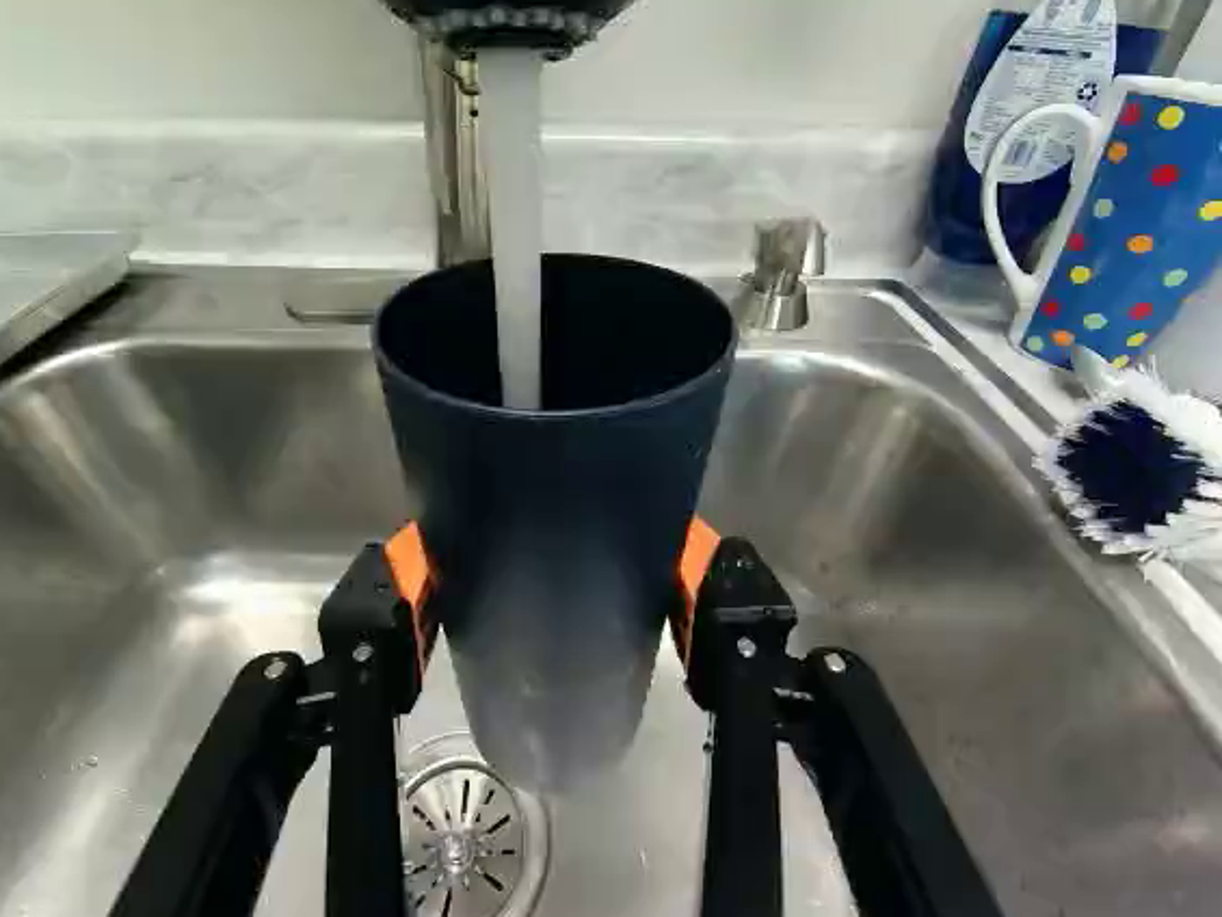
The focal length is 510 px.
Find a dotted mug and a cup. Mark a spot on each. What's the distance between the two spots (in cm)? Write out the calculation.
Dotted mug: at (1132, 243), depth ~ 24.9 cm
Cup: at (556, 509), depth ~ 8.8 cm
Gap in the image plane ~ 31.3 cm
Depth gap = 24.9 - 8.8 = 16.1 cm
Distance = sqrt(gap in the image plane**2 + depth gap**2) = sqrt(31.3**2 + 16.1**2) = 35.2 cm
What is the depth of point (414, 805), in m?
0.32
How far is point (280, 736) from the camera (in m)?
0.11
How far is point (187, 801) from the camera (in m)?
0.09
